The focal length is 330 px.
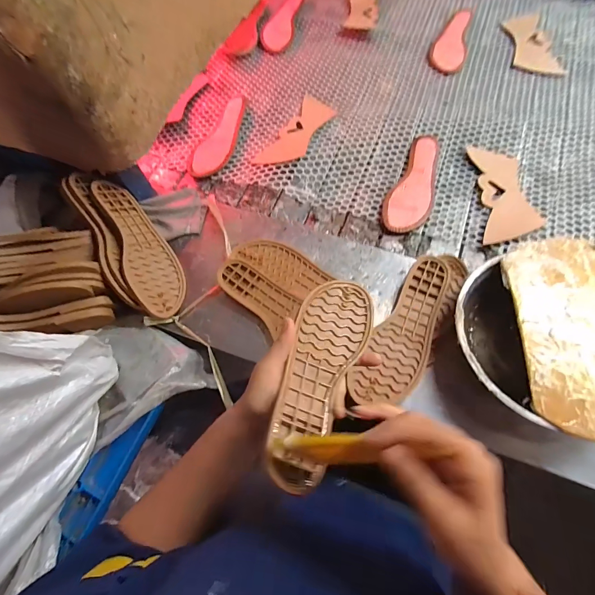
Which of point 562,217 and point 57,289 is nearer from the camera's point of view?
point 57,289

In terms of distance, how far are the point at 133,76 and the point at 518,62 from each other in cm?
77.7

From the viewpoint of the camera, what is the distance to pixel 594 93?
67.5 centimetres

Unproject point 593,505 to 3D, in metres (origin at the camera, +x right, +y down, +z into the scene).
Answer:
(0.871, 0.614, 0.974)

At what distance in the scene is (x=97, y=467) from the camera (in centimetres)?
42.5

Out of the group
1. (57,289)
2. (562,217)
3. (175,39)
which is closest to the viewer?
(57,289)

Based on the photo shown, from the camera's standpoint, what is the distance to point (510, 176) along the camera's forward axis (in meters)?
0.59

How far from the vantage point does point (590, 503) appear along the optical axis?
97.7 cm

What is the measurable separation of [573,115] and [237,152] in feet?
2.20

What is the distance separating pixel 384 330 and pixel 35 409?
1.291 ft

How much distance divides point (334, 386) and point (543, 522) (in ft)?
3.96

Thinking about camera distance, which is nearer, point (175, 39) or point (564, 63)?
point (175, 39)

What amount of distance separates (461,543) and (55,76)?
560 millimetres

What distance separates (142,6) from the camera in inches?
16.64

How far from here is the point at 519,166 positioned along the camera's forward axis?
1.988ft

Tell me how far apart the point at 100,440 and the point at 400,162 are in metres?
0.65

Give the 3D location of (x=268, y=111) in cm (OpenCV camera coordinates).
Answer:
(-6.2, -39.6, 70.3)

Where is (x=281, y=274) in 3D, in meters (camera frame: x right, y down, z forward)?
(-0.025, -0.035, 0.509)

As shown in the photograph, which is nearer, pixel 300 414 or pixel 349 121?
pixel 300 414

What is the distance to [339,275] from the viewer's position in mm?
513

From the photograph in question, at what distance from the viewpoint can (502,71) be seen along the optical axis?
706mm

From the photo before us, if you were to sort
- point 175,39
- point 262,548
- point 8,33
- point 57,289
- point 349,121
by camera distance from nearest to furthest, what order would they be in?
point 262,548 → point 8,33 → point 57,289 → point 175,39 → point 349,121

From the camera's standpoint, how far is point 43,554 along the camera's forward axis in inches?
14.00
